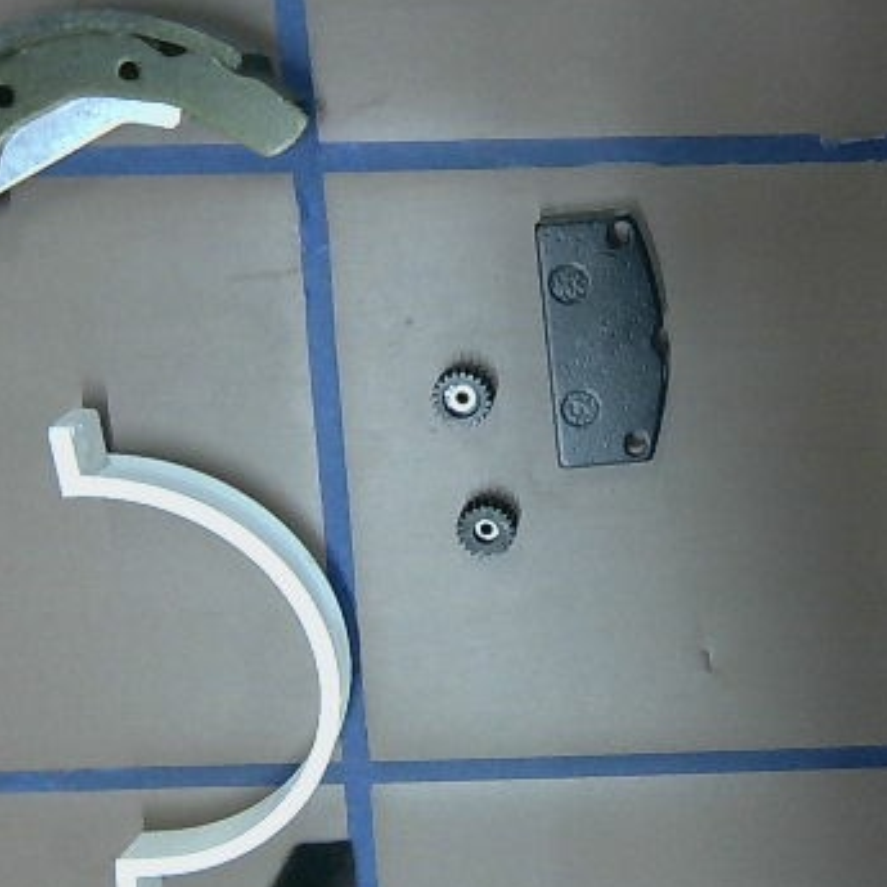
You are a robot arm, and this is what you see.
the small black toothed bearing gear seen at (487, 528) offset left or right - Left 6.4 cm.
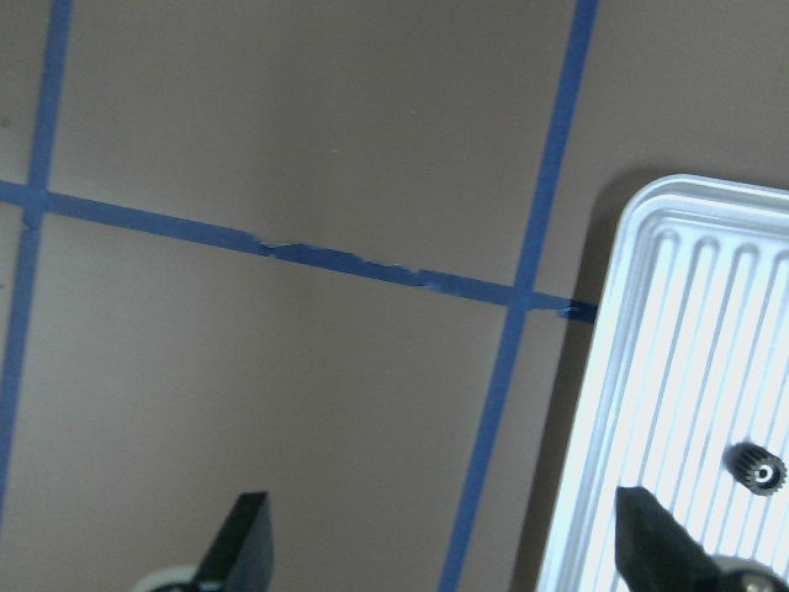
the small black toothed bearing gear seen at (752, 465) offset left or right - Right 16.2 cm.
